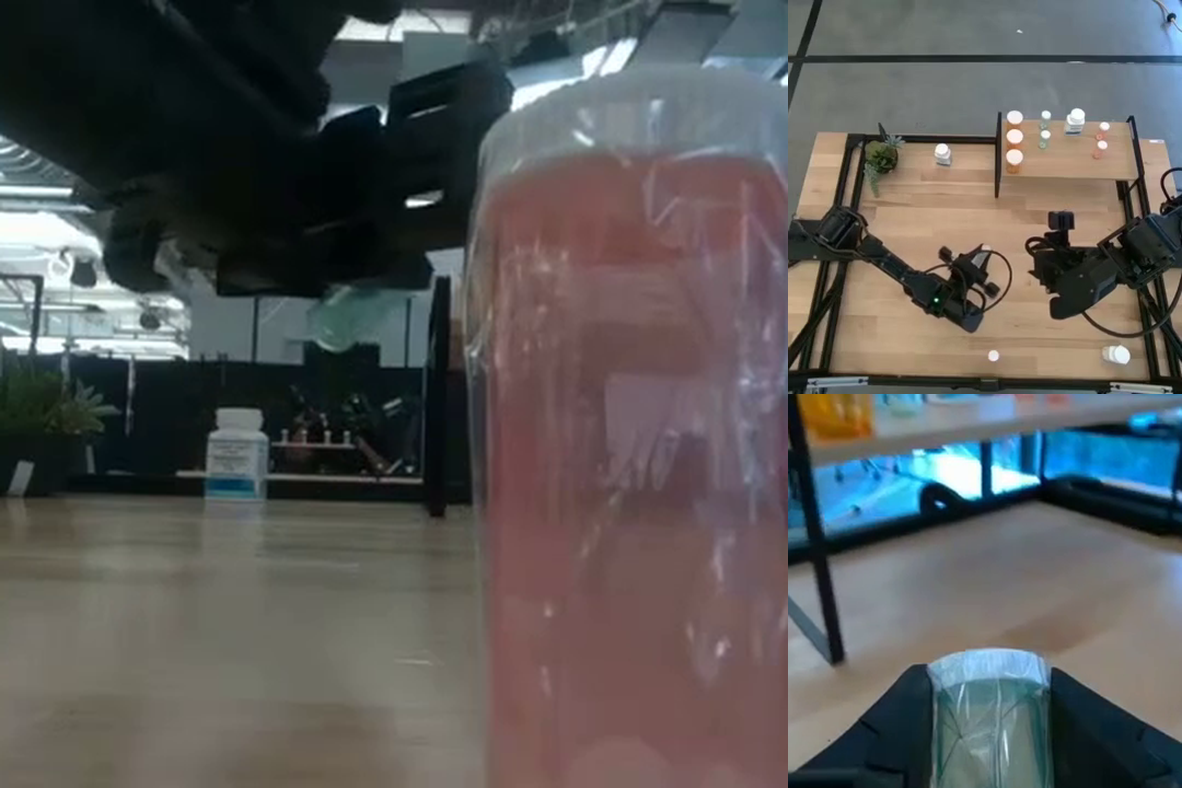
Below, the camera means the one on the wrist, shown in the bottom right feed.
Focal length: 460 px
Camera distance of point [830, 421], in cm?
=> 28 centimetres
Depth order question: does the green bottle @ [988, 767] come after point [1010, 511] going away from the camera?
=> no
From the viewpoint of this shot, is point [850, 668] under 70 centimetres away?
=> yes
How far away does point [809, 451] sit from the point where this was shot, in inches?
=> 10 inches
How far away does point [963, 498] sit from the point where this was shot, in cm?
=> 60 centimetres
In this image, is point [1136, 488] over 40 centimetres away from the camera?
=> yes
